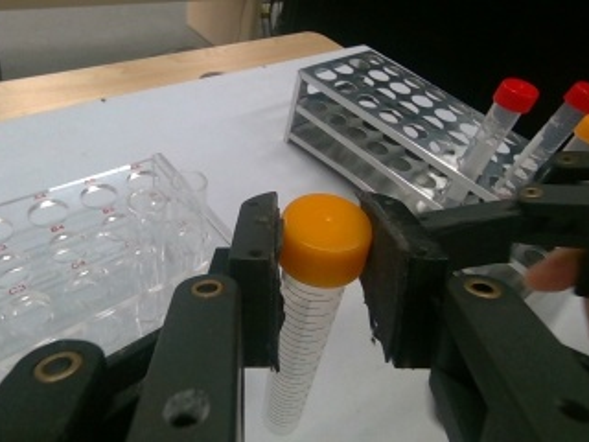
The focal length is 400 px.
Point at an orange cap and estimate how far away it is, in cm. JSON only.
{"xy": [328, 234], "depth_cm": 8.5}
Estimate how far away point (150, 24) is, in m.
2.136
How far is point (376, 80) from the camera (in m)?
0.346
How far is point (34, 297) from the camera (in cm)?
15.6
